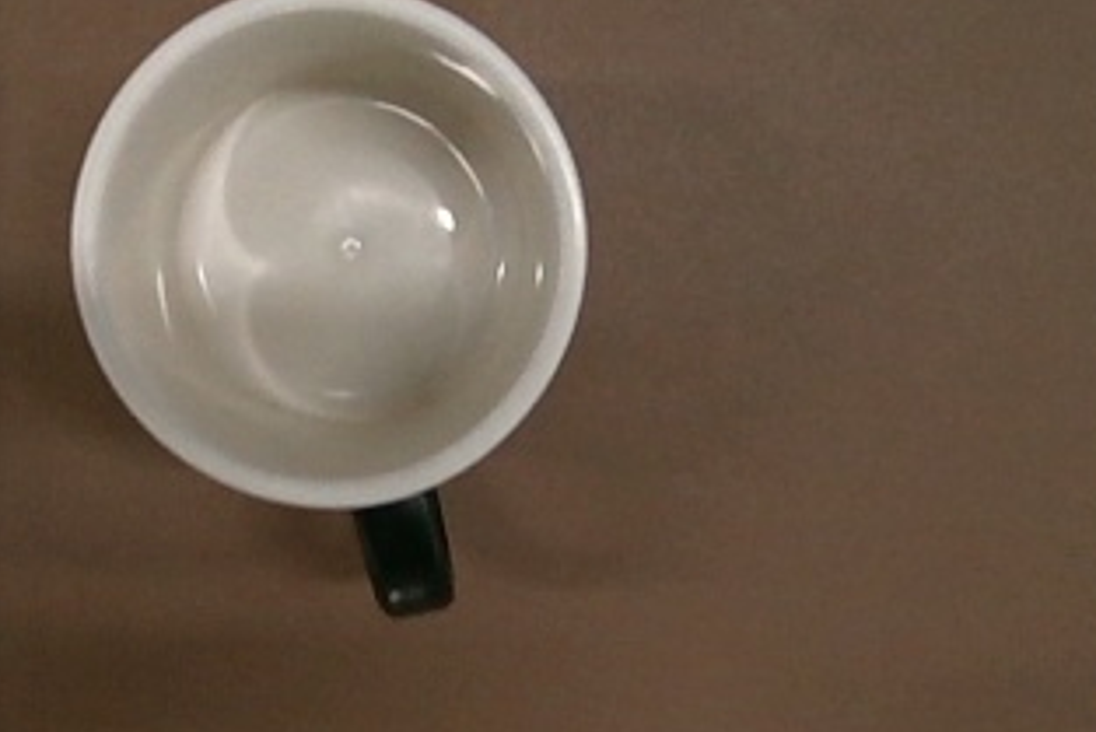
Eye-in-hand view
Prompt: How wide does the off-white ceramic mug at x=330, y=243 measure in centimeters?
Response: 10.1 centimetres

